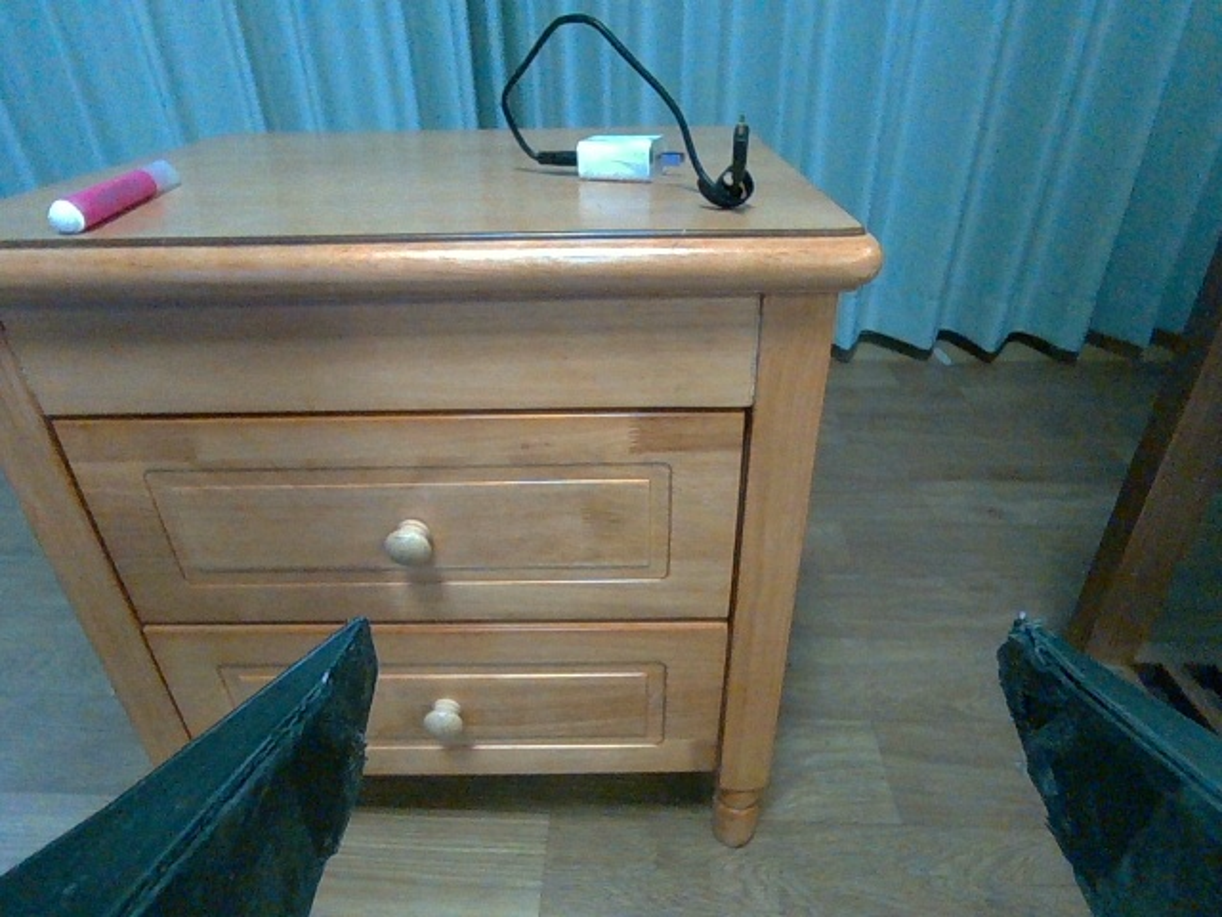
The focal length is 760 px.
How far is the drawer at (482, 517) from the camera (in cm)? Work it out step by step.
Actual size ≈ 37.0 cm
Endpoints: (97, 521), (736, 515)
Apparent size = √((736 - 97)² + (521 - 515)²) = 639 px
Depth = focal length × actual size / apparent size = 760 × 37.0 / 639 = 44.0 cm
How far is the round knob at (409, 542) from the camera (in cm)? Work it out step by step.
Actual size ≈ 2.6 cm
Endpoints: (384, 542), (432, 542)
Apparent size = 432 - 384 = 48 px
Depth = focal length × actual size / apparent size = 760 × 2.6 / 48 = 41.2 cm
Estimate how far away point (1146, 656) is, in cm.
70.3
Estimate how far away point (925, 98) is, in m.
1.26
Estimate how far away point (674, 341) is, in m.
0.38
